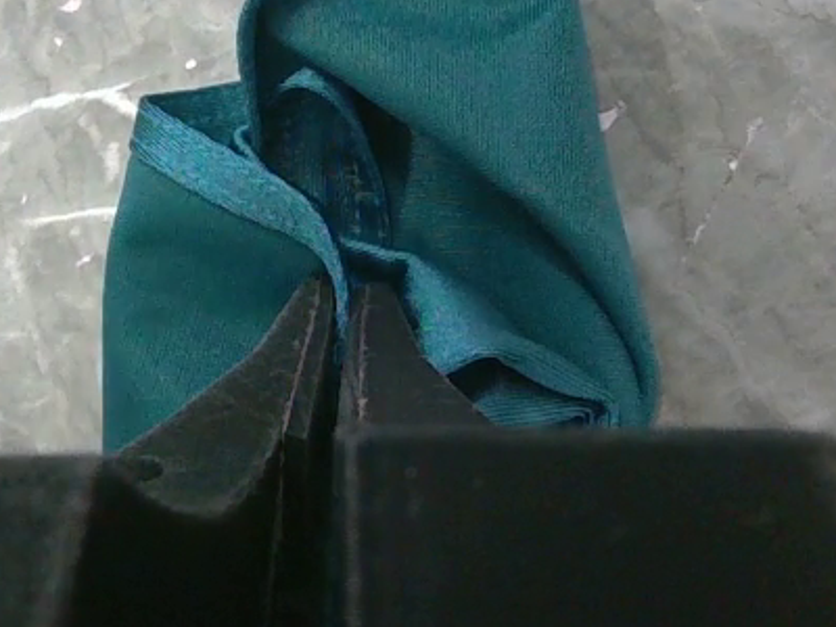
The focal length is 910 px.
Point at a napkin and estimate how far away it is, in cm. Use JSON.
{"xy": [435, 88], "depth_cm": 13.6}
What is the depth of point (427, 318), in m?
0.128
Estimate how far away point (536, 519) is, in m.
0.032
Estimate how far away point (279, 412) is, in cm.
8.8
